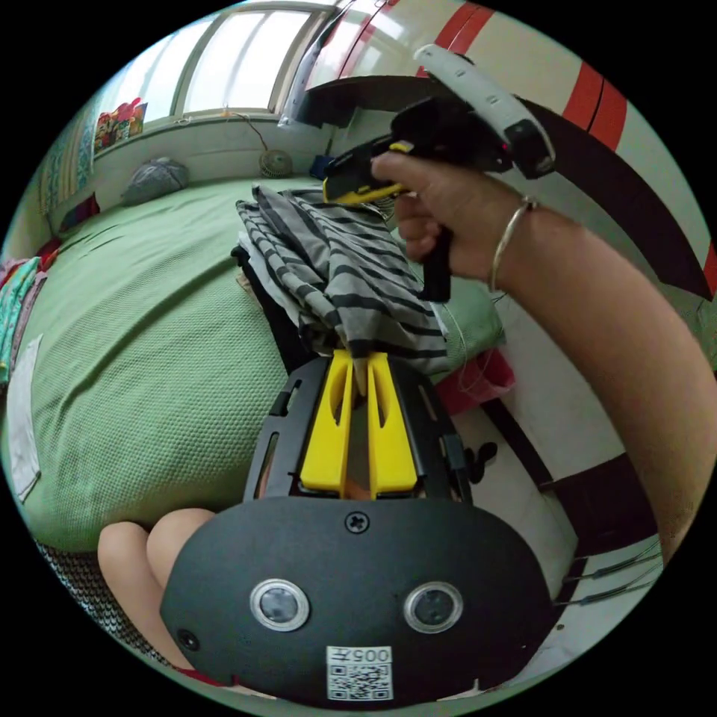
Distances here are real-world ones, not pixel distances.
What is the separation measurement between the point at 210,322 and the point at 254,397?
201 mm

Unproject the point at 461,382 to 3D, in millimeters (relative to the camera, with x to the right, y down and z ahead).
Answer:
(462, 96, 910)

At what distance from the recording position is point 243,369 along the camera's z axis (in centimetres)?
33.5

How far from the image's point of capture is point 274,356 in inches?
14.51

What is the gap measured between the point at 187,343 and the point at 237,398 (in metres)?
0.167

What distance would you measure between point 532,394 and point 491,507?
68.7cm

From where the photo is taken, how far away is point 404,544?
0.041m

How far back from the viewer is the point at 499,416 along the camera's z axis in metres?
1.144

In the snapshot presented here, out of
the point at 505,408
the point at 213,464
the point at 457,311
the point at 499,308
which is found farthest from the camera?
the point at 505,408

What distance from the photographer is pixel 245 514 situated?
0.045 metres

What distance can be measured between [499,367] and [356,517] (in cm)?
116.5

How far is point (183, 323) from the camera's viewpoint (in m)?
0.333

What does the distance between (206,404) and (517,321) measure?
122.0 cm

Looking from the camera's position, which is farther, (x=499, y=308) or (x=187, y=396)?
(x=499, y=308)

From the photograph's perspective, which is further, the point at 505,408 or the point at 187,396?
the point at 505,408

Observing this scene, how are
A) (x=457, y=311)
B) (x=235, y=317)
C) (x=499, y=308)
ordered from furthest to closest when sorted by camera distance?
(x=499, y=308)
(x=457, y=311)
(x=235, y=317)

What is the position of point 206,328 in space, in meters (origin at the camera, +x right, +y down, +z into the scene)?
(-0.316, -0.067, 0.352)

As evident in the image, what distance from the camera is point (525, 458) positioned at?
1075mm

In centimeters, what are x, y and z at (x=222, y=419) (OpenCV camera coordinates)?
(-21.9, 9.0, 27.9)

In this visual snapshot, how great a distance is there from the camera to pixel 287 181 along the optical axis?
102.4 centimetres

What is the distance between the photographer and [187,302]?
1.170 feet

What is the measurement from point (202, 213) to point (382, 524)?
1.114m

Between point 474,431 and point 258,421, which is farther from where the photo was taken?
point 474,431
